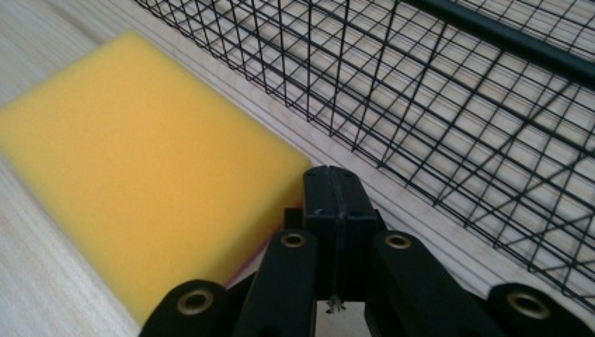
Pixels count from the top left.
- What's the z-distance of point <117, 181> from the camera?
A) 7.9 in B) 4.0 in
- B) 4.0 in
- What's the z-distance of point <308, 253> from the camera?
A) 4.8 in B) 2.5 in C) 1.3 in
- B) 2.5 in
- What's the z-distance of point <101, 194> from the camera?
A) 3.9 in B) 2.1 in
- A) 3.9 in
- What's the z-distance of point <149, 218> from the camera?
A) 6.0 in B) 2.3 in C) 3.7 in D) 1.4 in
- C) 3.7 in
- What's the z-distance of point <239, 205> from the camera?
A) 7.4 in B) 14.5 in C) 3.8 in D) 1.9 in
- C) 3.8 in
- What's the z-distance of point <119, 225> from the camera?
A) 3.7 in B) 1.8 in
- A) 3.7 in
